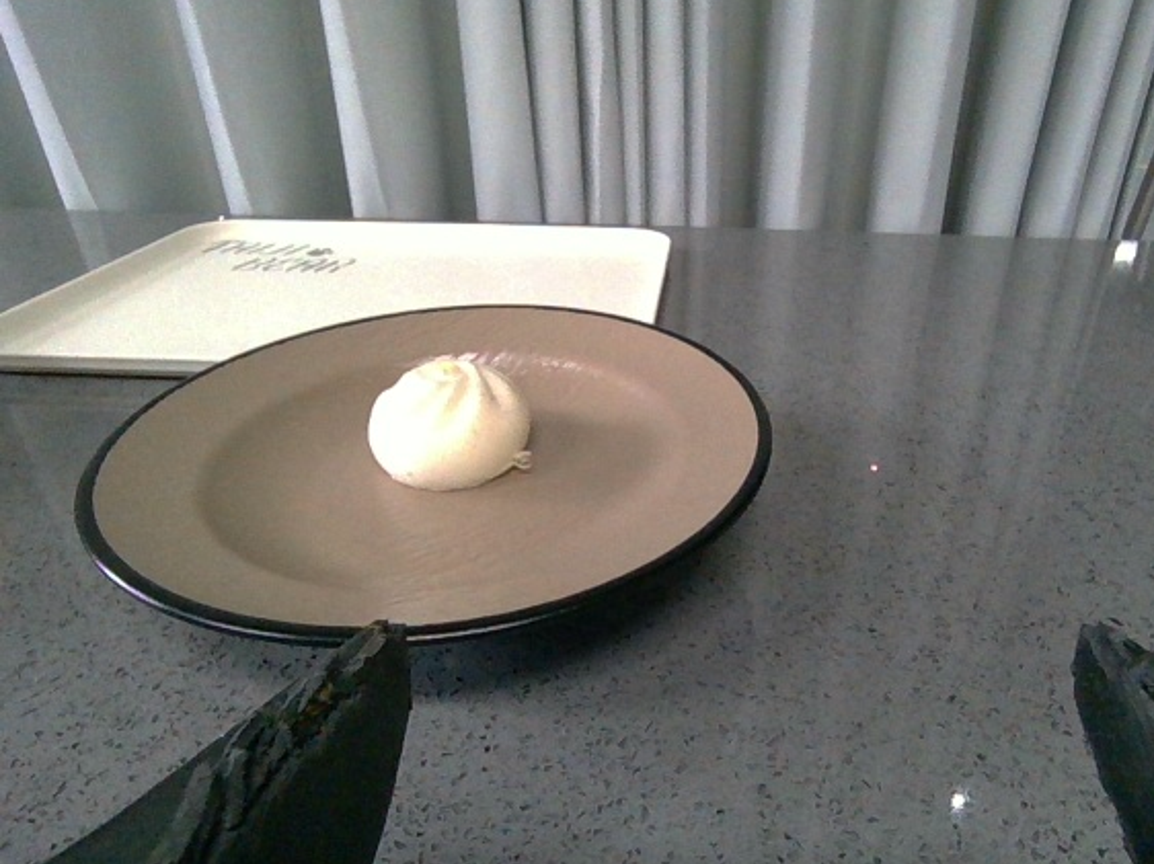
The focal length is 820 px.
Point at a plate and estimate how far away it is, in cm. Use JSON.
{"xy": [239, 505], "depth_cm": 27.1}
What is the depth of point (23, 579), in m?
0.28
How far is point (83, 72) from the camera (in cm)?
68.7
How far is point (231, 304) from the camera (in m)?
0.52
